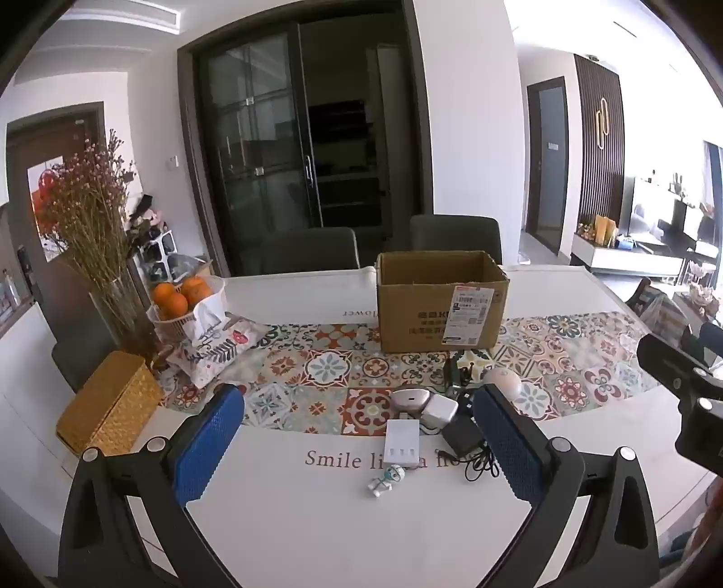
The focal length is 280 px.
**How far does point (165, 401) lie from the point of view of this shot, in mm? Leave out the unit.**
459

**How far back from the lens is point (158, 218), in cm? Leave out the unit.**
163.2

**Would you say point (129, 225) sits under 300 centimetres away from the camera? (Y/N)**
Y.

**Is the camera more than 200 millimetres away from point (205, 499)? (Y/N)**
Y.

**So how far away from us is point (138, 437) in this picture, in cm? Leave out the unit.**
37.3

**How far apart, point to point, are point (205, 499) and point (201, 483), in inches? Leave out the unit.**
14.4

